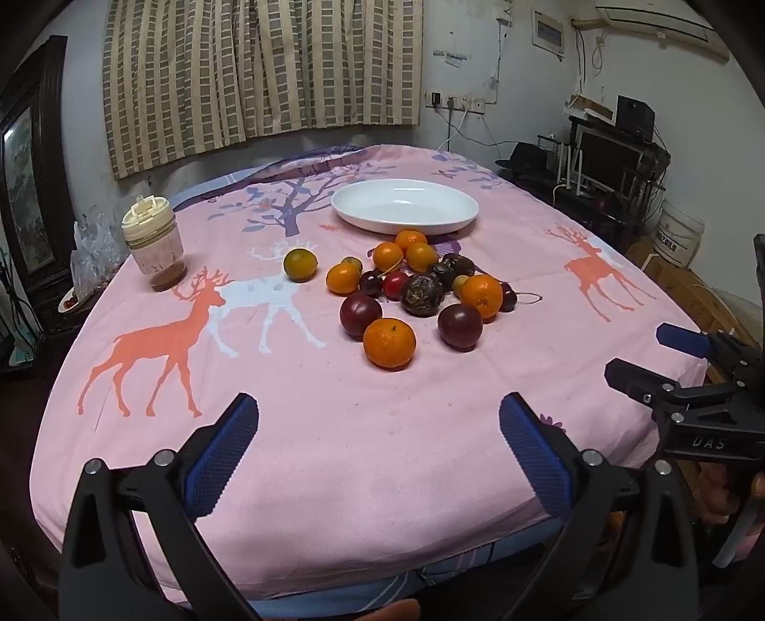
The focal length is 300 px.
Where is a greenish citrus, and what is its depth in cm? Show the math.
Pixel: (300, 264)
Endpoints: (282, 265), (318, 265)
Span in pixels = 318 - 282 = 36 px
Actual span ≈ 4.3 cm
Depth = focal length × actual span / span in pixels = 300 × 4.3 / 36 = 35.8 cm
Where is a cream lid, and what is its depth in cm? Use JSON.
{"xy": [148, 216], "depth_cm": 27.9}
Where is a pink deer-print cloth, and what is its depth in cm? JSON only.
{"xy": [334, 453], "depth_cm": 18.3}
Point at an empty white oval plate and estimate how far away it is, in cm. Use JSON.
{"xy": [404, 206], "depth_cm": 53.4}
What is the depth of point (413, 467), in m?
0.171
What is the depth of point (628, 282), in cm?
35.1
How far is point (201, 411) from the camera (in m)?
0.208
